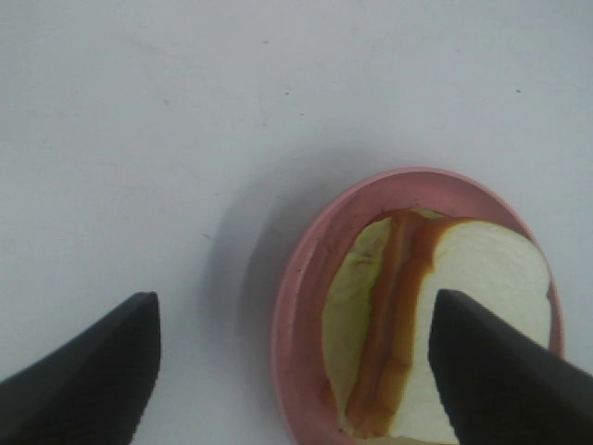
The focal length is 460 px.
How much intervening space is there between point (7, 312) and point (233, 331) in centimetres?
11.4

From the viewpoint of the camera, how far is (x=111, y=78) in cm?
26.2

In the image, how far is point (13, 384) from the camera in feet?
0.251

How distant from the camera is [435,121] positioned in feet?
1.114

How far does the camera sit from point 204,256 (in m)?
0.267

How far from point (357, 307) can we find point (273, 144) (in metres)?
0.112

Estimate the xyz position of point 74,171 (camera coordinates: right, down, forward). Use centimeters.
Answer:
(-11.8, -1.8, 24.9)

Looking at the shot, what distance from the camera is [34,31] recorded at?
25.0cm

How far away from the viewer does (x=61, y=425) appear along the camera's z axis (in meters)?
0.071

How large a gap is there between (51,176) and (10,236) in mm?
36

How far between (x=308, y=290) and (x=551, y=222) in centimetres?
21.7

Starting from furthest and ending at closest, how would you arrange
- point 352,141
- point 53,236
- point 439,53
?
point 439,53, point 352,141, point 53,236

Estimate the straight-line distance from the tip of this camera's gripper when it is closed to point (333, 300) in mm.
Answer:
158

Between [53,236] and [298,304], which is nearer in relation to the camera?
[53,236]

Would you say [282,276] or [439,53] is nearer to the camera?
[282,276]

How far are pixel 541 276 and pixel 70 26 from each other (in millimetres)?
313

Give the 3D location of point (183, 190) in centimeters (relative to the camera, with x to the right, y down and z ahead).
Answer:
(-6.5, -0.8, 26.8)

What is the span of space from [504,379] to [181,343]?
0.204m

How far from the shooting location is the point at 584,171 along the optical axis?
388 millimetres

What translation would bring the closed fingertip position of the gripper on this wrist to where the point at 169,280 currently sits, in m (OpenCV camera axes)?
(-0.071, 0.011, 0.138)

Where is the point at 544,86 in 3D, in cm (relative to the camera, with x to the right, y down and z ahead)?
(20.4, -9.7, 38.5)

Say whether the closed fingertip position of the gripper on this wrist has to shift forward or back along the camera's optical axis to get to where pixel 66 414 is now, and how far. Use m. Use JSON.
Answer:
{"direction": "back", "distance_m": 0.048}

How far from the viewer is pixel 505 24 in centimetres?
37.8

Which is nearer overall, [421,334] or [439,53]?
[421,334]

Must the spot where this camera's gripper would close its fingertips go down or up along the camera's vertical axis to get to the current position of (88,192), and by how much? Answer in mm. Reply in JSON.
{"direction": "up", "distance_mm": 38}

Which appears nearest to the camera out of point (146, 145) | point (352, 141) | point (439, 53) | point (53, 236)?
point (53, 236)

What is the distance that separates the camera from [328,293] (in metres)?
0.276
